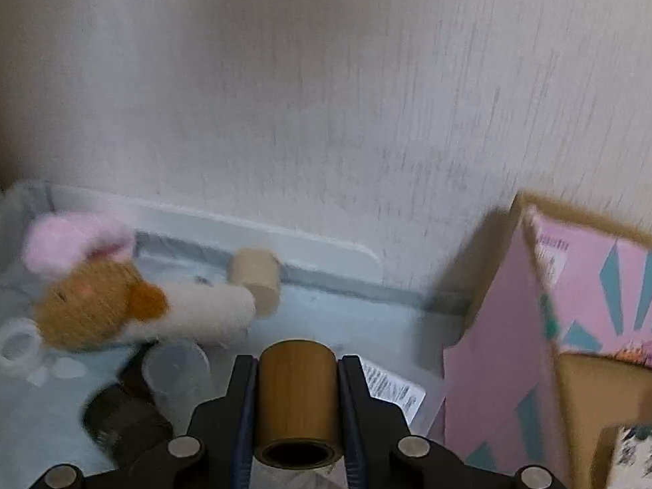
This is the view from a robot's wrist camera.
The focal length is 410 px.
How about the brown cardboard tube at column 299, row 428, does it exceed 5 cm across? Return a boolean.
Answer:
false
